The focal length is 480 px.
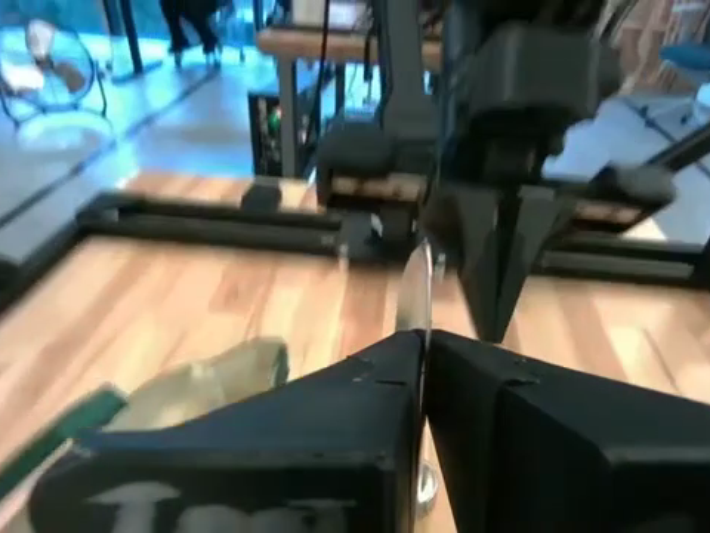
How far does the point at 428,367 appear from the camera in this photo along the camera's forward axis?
0.302ft

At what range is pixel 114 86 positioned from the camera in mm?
3890

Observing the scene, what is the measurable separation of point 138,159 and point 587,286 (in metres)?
2.84

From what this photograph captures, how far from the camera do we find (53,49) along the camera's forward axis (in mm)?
3253

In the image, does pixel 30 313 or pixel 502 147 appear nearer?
pixel 502 147

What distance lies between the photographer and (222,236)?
564mm

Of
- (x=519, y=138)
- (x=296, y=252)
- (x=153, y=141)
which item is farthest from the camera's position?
(x=153, y=141)

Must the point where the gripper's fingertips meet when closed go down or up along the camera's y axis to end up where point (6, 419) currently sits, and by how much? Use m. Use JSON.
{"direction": "down", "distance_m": 0.095}

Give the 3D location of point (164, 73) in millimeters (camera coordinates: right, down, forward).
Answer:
(-1645, -1675, 4231)

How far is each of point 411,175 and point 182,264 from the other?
36.8 cm

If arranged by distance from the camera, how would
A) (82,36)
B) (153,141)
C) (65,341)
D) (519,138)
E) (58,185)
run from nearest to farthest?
(519,138) → (65,341) → (58,185) → (153,141) → (82,36)

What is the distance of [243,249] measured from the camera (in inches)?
22.21

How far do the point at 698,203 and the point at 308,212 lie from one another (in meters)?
2.70

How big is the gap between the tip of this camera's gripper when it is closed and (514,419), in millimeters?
50

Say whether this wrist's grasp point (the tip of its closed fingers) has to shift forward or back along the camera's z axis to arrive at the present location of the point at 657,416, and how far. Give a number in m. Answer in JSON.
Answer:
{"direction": "back", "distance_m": 0.060}

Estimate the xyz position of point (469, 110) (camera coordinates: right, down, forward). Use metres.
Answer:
(0.054, -0.073, 0.222)

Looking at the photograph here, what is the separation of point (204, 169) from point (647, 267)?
2568mm

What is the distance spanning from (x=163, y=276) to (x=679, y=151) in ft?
1.75

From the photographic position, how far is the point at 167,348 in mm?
431

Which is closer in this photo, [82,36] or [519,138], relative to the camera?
[519,138]

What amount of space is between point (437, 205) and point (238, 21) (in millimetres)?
4279

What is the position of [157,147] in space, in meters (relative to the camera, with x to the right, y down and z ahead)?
(-1.202, -0.727, 2.981)

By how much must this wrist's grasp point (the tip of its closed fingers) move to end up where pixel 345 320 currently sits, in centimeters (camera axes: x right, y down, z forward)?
(-2.4, 3.2, 35.8)

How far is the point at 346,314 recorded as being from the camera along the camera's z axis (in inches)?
18.72

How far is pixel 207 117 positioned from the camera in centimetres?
339.4

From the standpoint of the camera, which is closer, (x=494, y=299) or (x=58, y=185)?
(x=494, y=299)

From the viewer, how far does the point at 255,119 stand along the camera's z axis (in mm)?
2405
